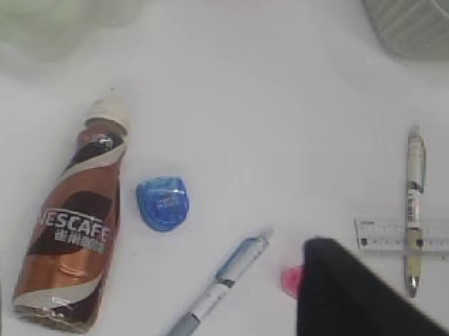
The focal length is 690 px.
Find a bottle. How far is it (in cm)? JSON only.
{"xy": [72, 242], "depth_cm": 45.6}
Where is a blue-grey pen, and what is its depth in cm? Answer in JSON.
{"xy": [252, 246], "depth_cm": 53.5}
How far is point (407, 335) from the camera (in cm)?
8.7
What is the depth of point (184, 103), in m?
0.575
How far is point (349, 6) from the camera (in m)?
0.649
